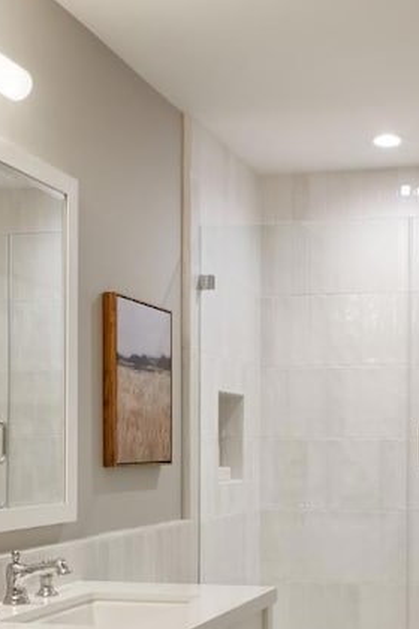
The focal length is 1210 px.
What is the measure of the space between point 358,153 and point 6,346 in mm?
2365

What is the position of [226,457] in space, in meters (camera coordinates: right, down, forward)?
(0.06, 0.51, 4.31)

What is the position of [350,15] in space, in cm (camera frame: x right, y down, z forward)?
(37, -77, 326)

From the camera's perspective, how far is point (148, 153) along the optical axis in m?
3.85

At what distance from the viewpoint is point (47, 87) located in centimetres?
309

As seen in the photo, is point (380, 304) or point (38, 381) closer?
point (38, 381)

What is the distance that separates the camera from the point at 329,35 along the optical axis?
134 inches

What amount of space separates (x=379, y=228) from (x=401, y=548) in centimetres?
109

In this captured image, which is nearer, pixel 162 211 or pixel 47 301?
pixel 47 301

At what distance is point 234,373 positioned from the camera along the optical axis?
4.29 m

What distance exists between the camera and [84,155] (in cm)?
332

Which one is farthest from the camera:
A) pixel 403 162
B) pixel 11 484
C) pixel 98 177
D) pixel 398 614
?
pixel 403 162

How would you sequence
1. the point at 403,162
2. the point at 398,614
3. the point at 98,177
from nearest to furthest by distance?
the point at 98,177 < the point at 398,614 < the point at 403,162

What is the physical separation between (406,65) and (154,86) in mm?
783

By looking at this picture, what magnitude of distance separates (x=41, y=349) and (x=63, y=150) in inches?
22.0

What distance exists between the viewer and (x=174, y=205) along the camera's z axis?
4111 millimetres

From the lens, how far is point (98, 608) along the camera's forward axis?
277cm

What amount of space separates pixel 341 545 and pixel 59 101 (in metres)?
1.86

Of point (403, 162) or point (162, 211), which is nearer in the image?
point (162, 211)

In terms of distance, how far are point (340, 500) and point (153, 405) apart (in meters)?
0.84

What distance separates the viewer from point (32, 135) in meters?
2.98

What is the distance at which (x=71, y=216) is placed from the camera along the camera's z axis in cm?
316

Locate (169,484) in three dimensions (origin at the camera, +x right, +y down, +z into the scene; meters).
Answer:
(-0.13, 0.56, 3.95)
